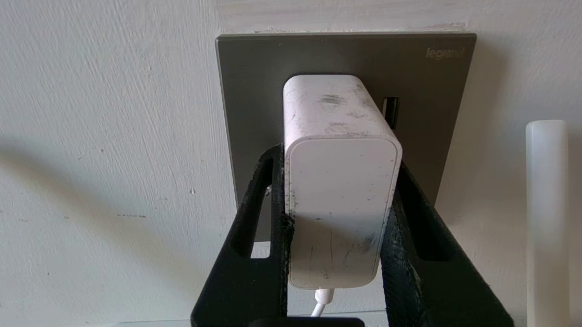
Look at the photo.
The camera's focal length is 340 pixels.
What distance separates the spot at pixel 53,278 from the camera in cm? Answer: 18.2cm
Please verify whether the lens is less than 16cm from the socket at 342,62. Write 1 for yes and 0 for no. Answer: 1
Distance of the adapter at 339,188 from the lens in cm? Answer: 9.5cm
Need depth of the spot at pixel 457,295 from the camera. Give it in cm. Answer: 6.9cm
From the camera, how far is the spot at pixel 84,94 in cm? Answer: 13.4cm
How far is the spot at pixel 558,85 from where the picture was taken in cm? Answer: 12.9cm
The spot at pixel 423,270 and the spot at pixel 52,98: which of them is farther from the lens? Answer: the spot at pixel 52,98
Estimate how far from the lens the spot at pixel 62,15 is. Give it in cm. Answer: 12.0cm
